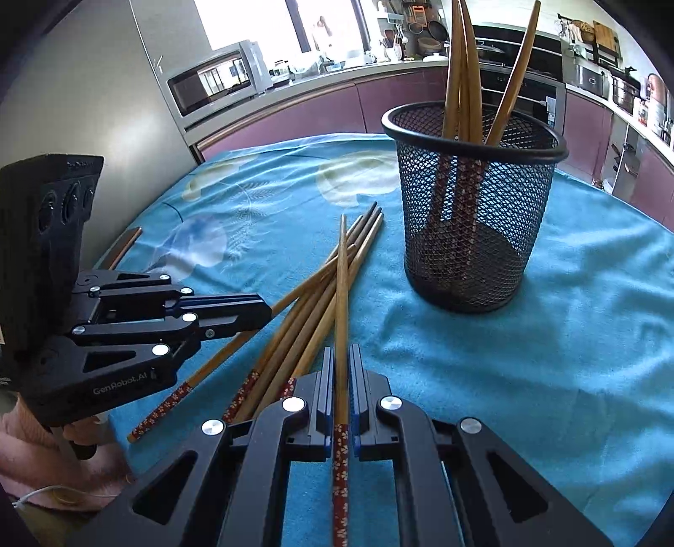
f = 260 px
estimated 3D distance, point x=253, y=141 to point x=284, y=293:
29.0 inches
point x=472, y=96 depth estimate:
3.9 inches
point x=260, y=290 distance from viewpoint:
7.4 inches
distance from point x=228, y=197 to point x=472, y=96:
12.2 inches
